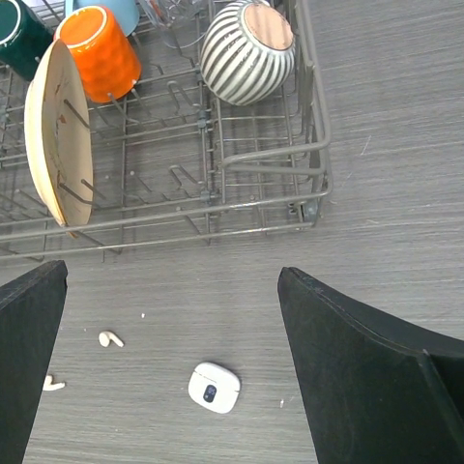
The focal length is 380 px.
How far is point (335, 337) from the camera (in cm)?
9.6
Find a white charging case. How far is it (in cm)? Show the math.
Position in the image: (213, 386)
Endpoints: (191, 376), (236, 398)
Size in the image = √((236 - 191)² + (398 - 376)²) = 50 px
Physical size ≈ 5.2 cm
Depth = focal length · physical size / size in the image = 380 · 5.2 / 50 = 39.5 cm
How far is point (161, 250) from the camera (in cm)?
48.3
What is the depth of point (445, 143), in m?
0.426
